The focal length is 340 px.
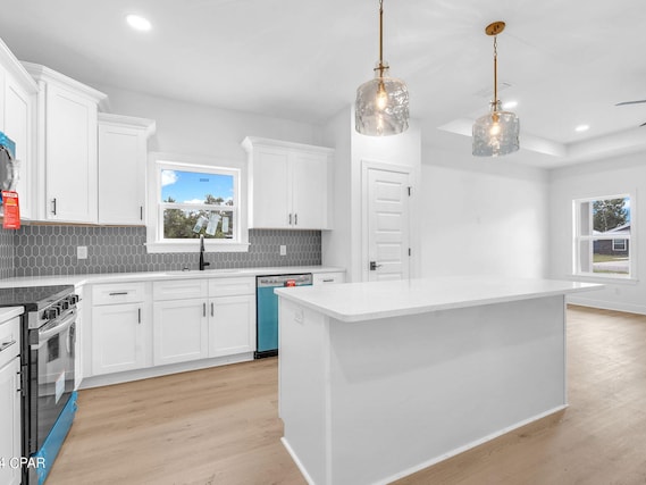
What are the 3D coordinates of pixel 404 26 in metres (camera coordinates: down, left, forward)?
(-1.63, -0.62, 2.54)

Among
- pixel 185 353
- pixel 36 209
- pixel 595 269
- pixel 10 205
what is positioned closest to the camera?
pixel 10 205

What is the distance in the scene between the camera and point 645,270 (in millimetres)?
5456

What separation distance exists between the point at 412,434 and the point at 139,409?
78.5 inches

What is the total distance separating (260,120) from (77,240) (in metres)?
2.36

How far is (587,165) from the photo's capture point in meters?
6.24

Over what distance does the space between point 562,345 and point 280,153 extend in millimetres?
3213

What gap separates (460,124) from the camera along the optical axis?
4.71 meters

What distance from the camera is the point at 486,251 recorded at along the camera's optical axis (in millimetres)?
5946

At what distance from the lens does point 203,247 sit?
3776mm

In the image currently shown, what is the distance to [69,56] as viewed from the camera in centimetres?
291

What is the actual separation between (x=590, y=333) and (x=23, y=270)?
21.1ft

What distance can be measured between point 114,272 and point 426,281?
302cm

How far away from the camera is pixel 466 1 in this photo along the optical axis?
2.29m

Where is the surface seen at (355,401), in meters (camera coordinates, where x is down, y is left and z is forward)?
(0.77, -0.16, 1.63)

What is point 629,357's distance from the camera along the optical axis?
3489 mm

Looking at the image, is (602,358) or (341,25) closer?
(341,25)

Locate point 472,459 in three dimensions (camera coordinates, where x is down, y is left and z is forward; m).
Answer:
(1.21, -0.84, 1.88)

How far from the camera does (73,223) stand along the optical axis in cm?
292

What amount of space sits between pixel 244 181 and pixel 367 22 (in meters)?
2.23

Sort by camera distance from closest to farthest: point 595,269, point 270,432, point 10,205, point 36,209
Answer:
point 10,205, point 270,432, point 36,209, point 595,269

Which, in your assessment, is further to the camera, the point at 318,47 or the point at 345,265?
the point at 345,265

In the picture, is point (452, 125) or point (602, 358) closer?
point (602, 358)
